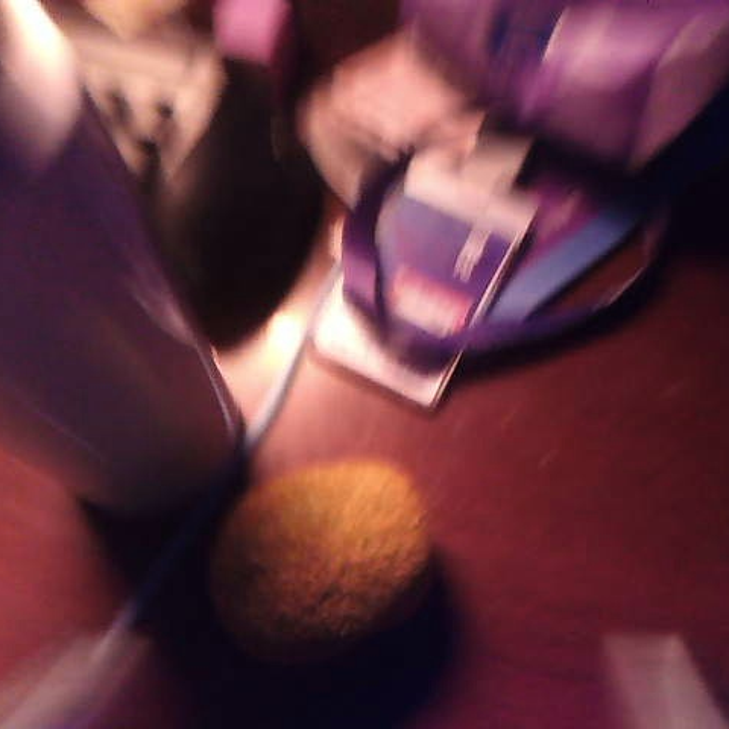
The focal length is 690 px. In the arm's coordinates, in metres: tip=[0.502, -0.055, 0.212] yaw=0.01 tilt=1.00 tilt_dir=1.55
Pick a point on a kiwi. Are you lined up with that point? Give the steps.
Kiwi: pixel (324, 555)
Going straight down, the gripper lands at: (385, 699)
Error right in the picture ~ -0.020 m
Error up in the picture ~ 0.035 m
Picture right, in the arm's axes = (cos(yaw), sin(yaw)) = (cos(0.01), sin(0.01)) = (1.000, 0.010)
Picture up, in the arm's axes = (-sin(yaw), cos(yaw)) = (-0.010, 1.000)
Move = error right * picture right + error up * picture up = -0.020 * (1.000, 0.010) + 0.035 * (-0.010, 1.000) = (-0.020, 0.035) m
Target = tip + move = (0.502, -0.055) + (-0.020, 0.035) = (0.482, -0.020) m
Length of the move = sqrt((-0.020)**2 + 0.035**2) = 0.040 m
Lined up (within 0.02 m)? 0.040 >= 0.02, so no
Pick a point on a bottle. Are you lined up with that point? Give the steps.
Bottle: pixel (49, 274)
Going straight down, the gripper lands at: (385, 699)
Error right in the picture ~ -0.066 m
Error up in the picture ~ 0.066 m
Picture right, in the arm's axes = (cos(yaw), sin(yaw)) = (cos(0.01), sin(0.01)) = (1.000, 0.010)
Picture up, in the arm's axes = (-sin(yaw), cos(yaw)) = (-0.010, 1.000)
Move = error right * picture right + error up * picture up = -0.066 * (1.000, 0.010) + 0.066 * (-0.010, 1.000) = (-0.067, 0.065) m
Target = tip + move = (0.502, -0.055) + (-0.067, 0.065) = (0.435, 0.010) m
Length of the move = sqrt((-0.067)**2 + 0.065**2) = 0.093 m
Lined up (within 0.02 m)? 0.093 >= 0.02, so no
